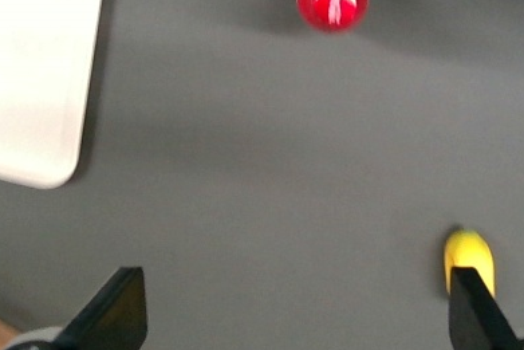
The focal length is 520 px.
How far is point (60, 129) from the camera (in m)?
0.497
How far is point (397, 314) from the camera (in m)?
0.546
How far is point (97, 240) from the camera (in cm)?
52.5
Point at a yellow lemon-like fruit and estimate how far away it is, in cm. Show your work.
Location: (468, 250)
Edge pixels: (445, 262), (493, 262)
Span in pixels = 493 - 445 = 48 px
True span: about 4.5 cm
Distance = focal length * true span / span in pixels = 520 * 4.5 / 48 = 48.8 cm
